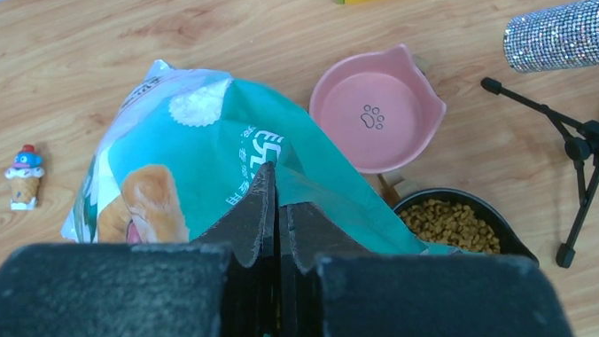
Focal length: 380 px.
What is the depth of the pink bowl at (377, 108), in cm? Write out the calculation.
Physical span ≈ 12.4 cm
Opposite edges: (343, 59), (411, 159)
Apparent span = √((411 − 343)² + (159 − 59)²) = 121 px
Depth = focal length × physical span ÷ apparent span = 380 × 12.4 ÷ 121 = 38.9 cm
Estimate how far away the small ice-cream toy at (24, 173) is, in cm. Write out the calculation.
Physical span ≈ 7.8 cm
Opposite edges: (24, 145), (24, 209)
Apparent span = 209 − 145 = 64 px
Depth = focal length × physical span ÷ apparent span = 380 × 7.8 ÷ 64 = 46.3 cm
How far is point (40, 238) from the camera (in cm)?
46.8
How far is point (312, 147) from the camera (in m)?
0.187
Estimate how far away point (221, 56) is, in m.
0.490
